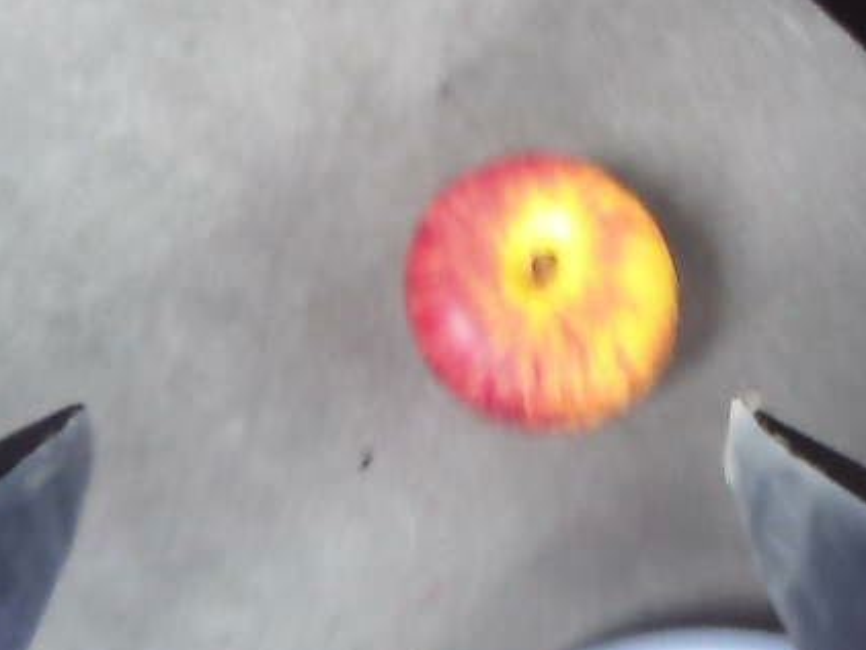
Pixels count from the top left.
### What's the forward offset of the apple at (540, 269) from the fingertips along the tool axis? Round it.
approximately 9 centimeters

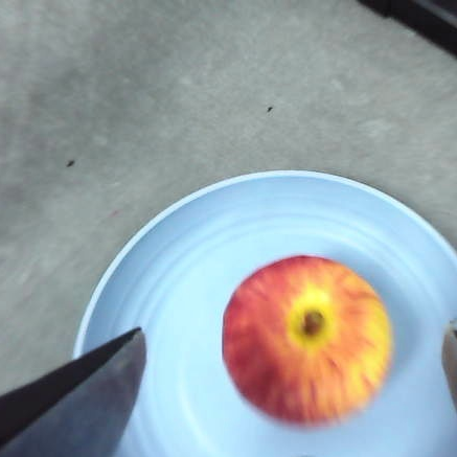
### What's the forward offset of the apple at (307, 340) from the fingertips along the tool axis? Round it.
approximately 4 centimeters

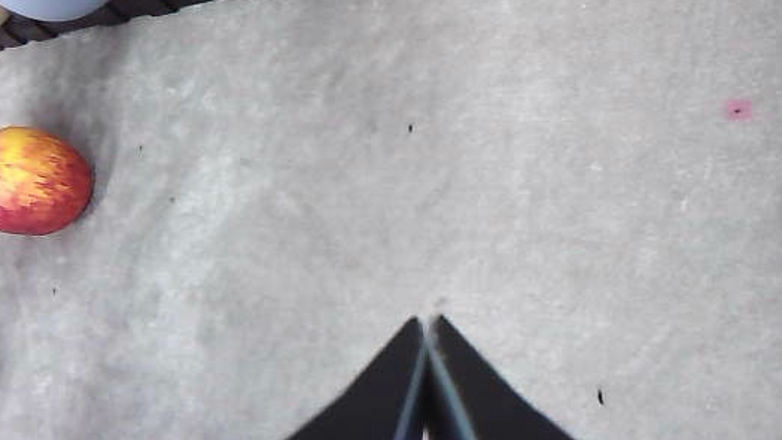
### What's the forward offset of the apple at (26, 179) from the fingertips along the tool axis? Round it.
approximately 29 centimeters

